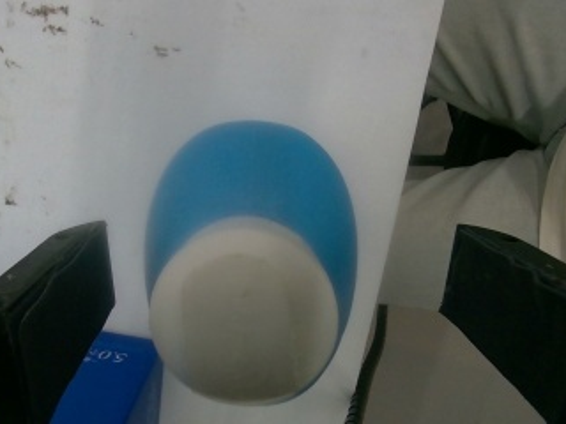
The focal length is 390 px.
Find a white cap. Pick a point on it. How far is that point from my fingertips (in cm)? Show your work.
Where the fingertips would meet: pixel (271, 237), depth ≈ 11.4 cm
White cap: pixel (244, 304), depth ≈ 6.1 cm
Forward = object depth - fingertip depth = 6.1 - 11.4 = -5.3 cm
Right of the fingertips ≈ -0.9 cm
Down from the fingertips ≈ 0.7 cm
Straight-line distance = √(forward² + right² + down²) = √((-5.3)² + (-0.9)² + 0.7²) = 5.4 cm
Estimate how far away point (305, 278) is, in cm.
6.4
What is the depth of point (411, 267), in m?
0.392
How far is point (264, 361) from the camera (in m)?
0.062
